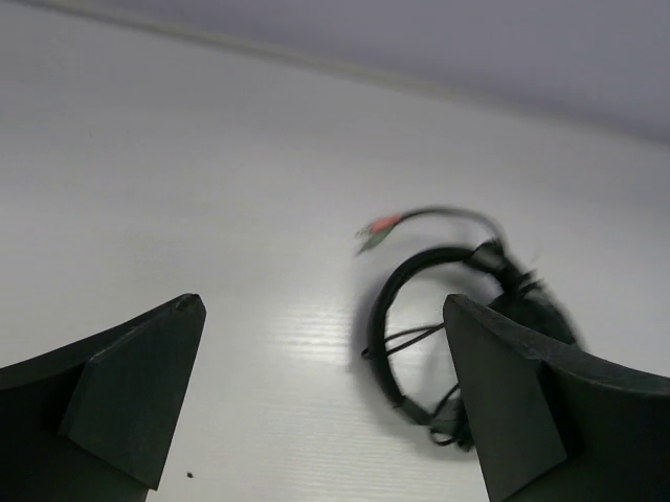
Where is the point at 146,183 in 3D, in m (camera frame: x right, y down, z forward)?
(-0.178, -0.068, 0.378)

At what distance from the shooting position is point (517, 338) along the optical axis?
0.097 meters

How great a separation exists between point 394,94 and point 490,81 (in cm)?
11.4

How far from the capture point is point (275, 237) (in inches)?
15.36

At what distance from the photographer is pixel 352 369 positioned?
1.179 feet

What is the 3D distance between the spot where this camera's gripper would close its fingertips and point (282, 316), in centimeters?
22.0

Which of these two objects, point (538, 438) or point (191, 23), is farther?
point (191, 23)

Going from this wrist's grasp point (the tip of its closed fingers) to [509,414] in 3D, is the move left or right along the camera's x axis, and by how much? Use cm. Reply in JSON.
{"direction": "right", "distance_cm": 4.6}

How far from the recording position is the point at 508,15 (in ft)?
1.339

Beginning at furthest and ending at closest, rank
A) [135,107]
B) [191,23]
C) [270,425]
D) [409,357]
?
[191,23], [135,107], [409,357], [270,425]

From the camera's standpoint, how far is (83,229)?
347 mm

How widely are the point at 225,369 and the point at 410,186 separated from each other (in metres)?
0.272

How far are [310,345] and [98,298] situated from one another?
6.99 inches

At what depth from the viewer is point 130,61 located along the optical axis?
42.7 cm

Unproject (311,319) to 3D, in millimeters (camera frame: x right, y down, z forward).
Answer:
(-24, 56, 368)

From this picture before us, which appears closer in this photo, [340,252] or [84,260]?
[84,260]

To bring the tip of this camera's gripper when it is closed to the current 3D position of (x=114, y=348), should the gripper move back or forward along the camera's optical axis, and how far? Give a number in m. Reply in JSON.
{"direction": "back", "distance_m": 0.056}

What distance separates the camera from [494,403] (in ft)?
0.341

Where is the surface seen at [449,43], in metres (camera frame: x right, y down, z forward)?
(0.121, -0.232, 0.442)

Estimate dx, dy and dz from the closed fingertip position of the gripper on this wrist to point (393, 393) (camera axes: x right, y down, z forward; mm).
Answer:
(51, 96, 185)

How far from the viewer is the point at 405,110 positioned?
1.648 ft

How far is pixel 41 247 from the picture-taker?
33.3 cm

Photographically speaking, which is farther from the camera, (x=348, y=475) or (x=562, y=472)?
(x=348, y=475)

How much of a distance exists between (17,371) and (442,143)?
48.5 centimetres

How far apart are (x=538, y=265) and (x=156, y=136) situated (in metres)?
0.429

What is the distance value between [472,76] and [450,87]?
0.090 feet

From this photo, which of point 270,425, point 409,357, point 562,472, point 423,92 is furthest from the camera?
point 423,92
